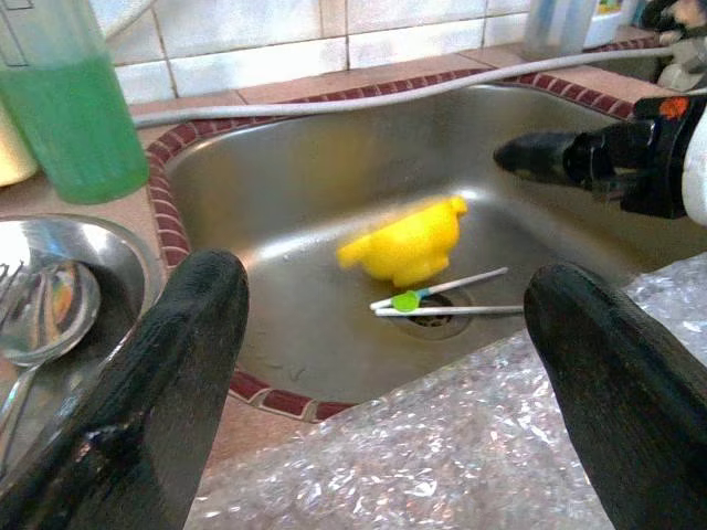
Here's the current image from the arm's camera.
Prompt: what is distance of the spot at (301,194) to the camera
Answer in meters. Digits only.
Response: 0.459

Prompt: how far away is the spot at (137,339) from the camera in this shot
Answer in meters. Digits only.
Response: 0.067

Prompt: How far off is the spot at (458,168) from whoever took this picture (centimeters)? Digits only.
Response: 53.6

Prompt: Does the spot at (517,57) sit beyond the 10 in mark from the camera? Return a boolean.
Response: True

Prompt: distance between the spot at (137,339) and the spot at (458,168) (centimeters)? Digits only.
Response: 51.1

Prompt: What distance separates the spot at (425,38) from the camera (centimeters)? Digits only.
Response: 53.2

